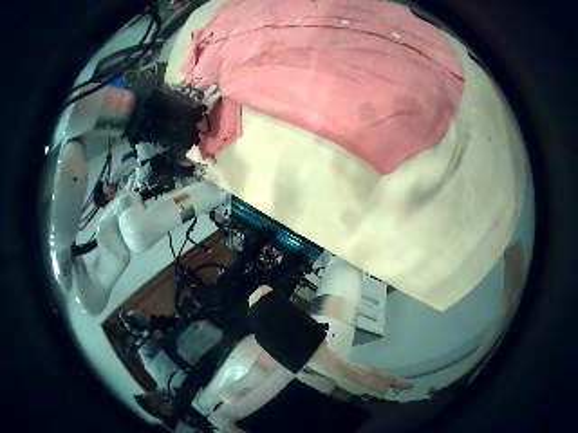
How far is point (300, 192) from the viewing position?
245mm

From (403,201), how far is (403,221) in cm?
3.4

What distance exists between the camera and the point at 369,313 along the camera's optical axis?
0.700m

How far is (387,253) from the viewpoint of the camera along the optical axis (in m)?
0.209

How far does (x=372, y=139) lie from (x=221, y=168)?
33.0 centimetres

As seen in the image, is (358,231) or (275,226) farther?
(275,226)

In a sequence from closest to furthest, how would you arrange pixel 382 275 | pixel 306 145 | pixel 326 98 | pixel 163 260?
pixel 326 98
pixel 306 145
pixel 382 275
pixel 163 260

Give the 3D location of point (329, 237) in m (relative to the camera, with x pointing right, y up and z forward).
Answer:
(0.088, -0.048, 0.257)

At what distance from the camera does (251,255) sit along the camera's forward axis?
0.360m

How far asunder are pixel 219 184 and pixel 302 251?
0.302 m

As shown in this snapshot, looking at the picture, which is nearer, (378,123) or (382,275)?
(378,123)

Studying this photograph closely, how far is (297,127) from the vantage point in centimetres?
19.4

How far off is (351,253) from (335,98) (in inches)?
10.59

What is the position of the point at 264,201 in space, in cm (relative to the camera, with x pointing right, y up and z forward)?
(-4.4, 2.6, 29.7)

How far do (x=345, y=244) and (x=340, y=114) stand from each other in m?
0.222

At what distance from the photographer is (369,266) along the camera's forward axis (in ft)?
0.785

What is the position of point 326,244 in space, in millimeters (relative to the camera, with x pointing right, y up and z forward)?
(85, -65, 269)

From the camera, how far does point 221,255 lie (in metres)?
1.353

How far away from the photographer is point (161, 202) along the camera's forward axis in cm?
26.5

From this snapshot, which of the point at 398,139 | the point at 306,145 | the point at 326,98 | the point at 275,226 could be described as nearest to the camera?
the point at 398,139

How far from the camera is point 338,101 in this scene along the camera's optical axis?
0.146 m

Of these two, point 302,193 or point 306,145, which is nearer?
point 306,145

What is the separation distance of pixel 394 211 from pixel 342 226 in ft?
0.304
